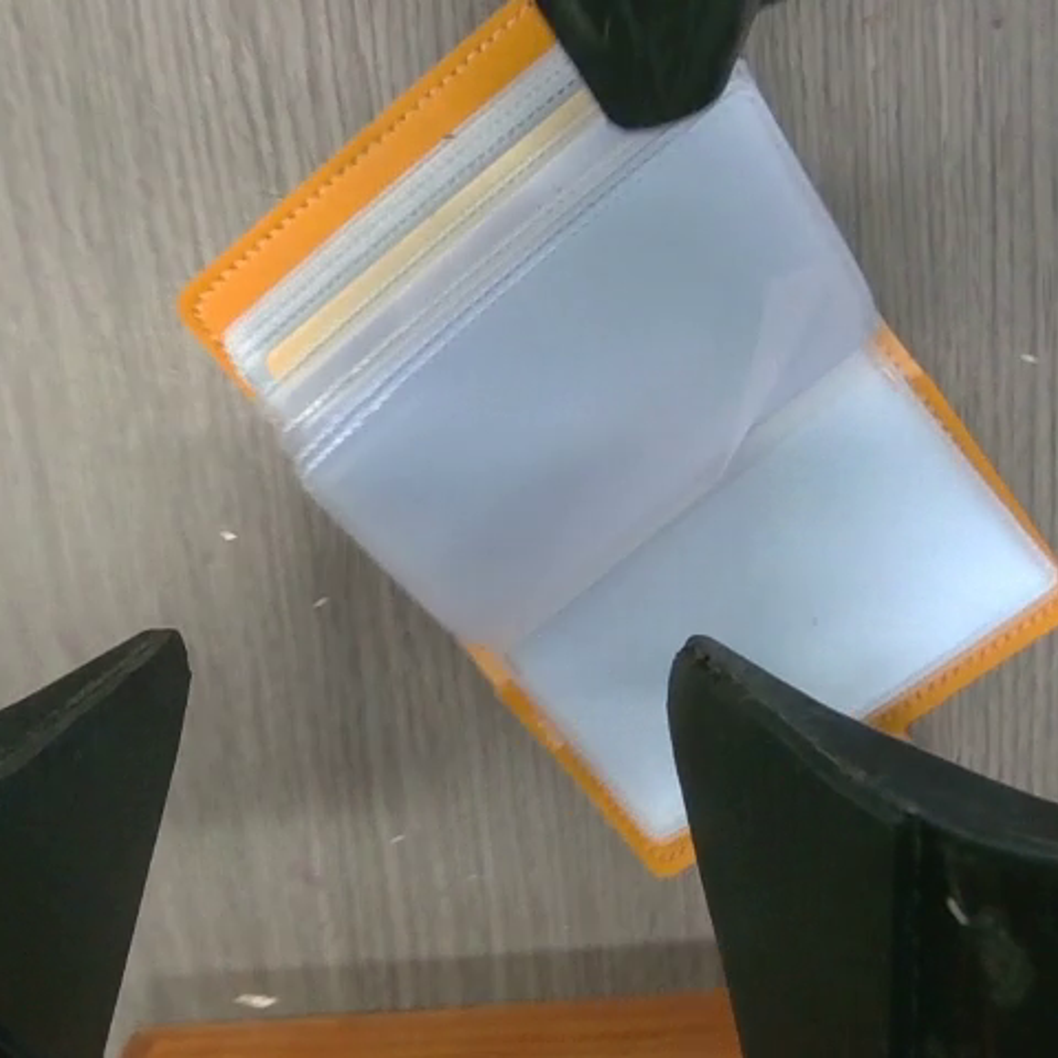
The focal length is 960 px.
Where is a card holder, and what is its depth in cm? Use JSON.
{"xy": [622, 430], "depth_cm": 17.4}
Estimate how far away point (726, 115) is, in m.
0.155
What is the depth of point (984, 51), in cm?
17.2
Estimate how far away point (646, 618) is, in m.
0.186
